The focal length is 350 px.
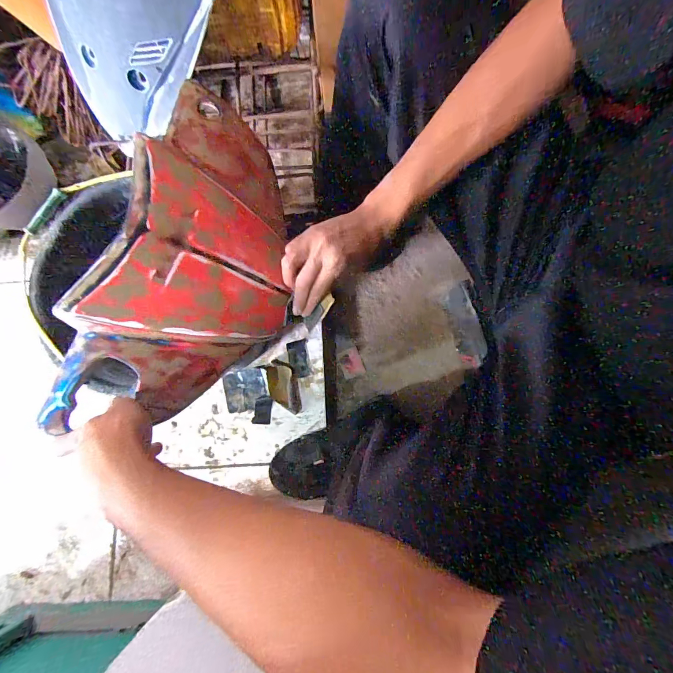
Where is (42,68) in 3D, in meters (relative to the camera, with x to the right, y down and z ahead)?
(-0.562, -0.514, 0.670)

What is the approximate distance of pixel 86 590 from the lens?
65.2cm

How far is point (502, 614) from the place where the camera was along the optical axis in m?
0.184

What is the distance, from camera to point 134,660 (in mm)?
244

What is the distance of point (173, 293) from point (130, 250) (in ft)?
0.174

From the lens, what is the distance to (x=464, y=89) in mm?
334

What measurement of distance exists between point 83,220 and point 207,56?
0.336 meters

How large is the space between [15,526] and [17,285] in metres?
0.495

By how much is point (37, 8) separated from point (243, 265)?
604mm

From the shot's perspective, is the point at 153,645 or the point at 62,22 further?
the point at 62,22

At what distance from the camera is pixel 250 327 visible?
1.290 feet

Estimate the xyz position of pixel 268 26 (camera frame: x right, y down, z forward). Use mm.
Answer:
(-108, -487, 550)

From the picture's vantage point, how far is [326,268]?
0.369m

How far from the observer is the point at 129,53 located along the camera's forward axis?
19.26 inches

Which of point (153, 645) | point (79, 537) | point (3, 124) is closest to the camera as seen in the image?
point (153, 645)

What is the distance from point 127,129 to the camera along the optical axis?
57.0cm

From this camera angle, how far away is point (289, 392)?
2.306ft

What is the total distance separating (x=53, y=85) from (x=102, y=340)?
707 mm

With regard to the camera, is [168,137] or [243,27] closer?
[168,137]

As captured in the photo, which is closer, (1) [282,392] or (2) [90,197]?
(2) [90,197]

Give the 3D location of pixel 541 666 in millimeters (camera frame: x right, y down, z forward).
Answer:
(93, 150, 159)

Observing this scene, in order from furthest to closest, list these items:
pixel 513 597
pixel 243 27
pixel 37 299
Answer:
pixel 243 27 → pixel 37 299 → pixel 513 597

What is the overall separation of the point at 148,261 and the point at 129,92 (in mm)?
381
